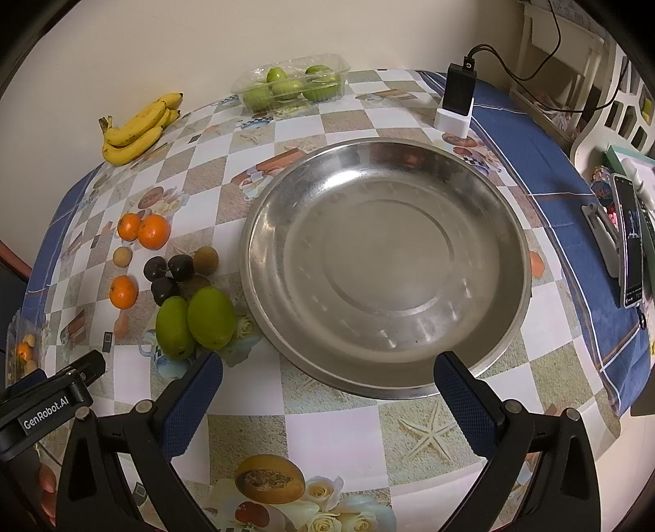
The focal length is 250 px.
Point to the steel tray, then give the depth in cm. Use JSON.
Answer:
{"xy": [507, 327], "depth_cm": 13.8}

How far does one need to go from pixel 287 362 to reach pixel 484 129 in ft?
1.340

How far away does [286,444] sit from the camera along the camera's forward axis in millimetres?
150

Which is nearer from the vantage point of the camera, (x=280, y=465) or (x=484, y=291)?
(x=280, y=465)

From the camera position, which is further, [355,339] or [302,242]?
[302,242]

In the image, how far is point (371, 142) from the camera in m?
0.221

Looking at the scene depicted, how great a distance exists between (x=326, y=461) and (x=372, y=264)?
0.156 m

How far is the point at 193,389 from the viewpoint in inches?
3.03

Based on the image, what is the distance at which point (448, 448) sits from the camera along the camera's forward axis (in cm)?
13.1

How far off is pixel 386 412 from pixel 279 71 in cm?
52.3

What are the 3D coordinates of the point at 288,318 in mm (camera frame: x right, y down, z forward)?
(-27, 27, 179)

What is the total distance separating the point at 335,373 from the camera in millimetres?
144

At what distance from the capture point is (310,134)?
289 mm

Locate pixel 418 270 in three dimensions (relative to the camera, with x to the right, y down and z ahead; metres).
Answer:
(0.076, -0.009, 0.196)

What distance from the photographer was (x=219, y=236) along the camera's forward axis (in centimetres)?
23.7

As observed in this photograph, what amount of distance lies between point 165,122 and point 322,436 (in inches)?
23.98

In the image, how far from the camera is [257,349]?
0.185 m

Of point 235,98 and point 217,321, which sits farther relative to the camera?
point 235,98
